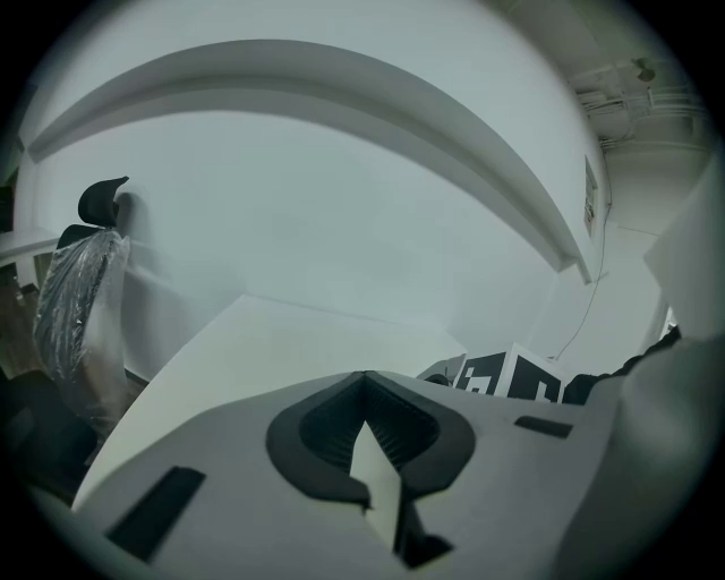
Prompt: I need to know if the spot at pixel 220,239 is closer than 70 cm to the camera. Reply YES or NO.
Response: YES.

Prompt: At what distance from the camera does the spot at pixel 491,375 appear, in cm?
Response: 9.4 cm.

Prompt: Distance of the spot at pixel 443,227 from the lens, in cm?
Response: 55.7 cm.

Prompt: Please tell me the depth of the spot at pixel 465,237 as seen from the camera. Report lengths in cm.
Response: 58.8 cm.

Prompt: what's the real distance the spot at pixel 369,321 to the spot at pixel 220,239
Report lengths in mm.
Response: 558 mm.

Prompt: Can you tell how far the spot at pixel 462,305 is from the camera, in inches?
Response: 27.1 in.

